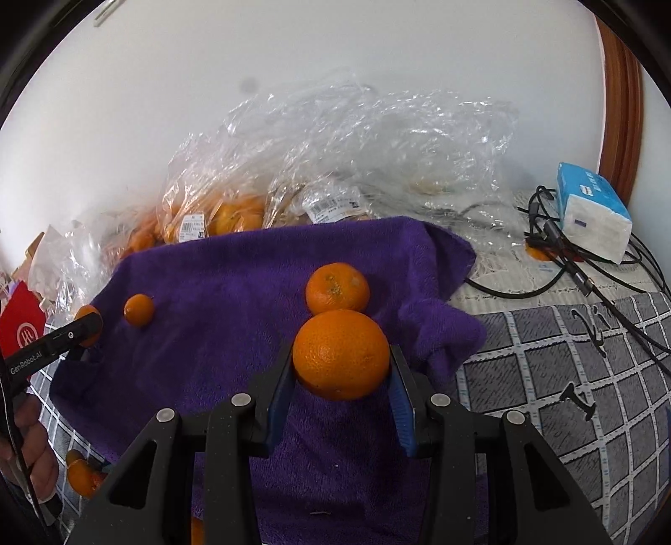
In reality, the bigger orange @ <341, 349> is 4 centimeters wide.
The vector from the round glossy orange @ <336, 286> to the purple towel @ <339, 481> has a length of 11 centimeters.
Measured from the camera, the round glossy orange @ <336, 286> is 16 centimeters away.
